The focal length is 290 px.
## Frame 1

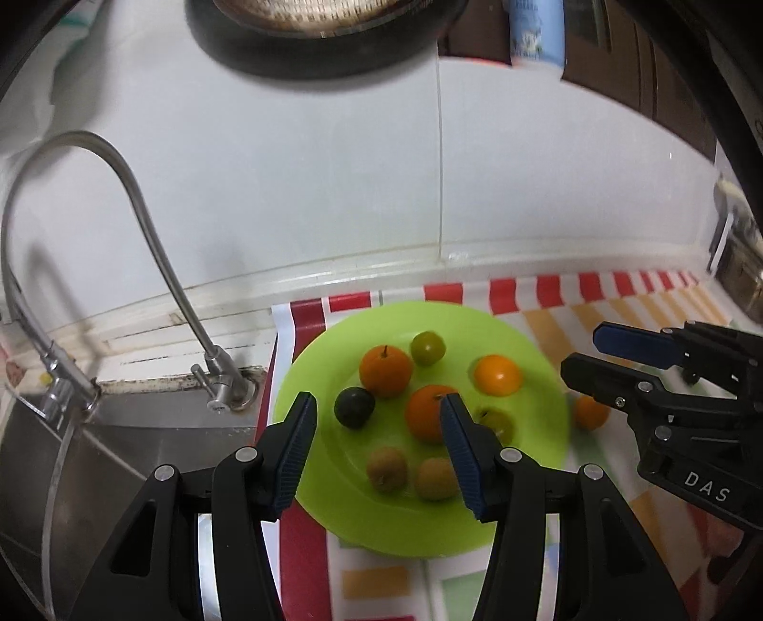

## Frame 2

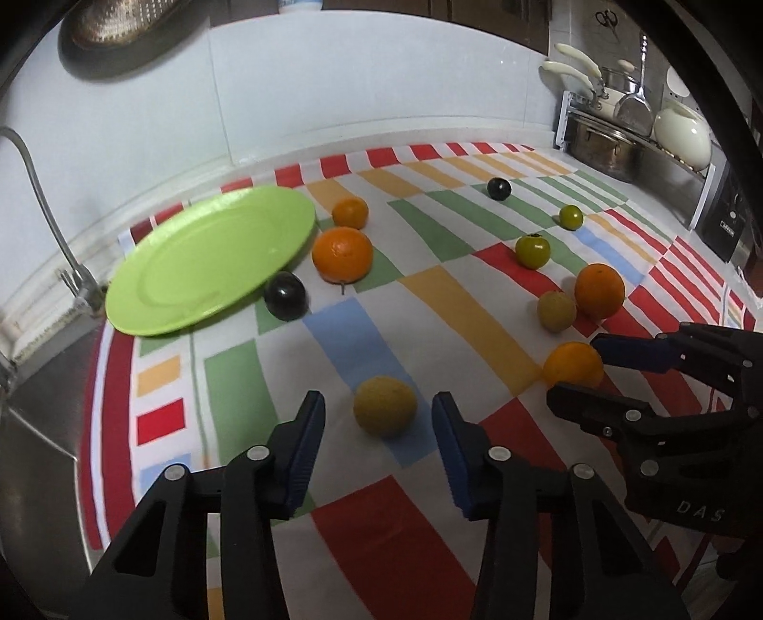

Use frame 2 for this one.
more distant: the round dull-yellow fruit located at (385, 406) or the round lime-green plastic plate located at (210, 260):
the round lime-green plastic plate
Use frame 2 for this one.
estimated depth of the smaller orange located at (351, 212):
23.0 centimeters
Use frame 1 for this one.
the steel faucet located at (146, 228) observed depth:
13.3 centimeters
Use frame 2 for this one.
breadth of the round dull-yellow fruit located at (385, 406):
2.7 centimeters
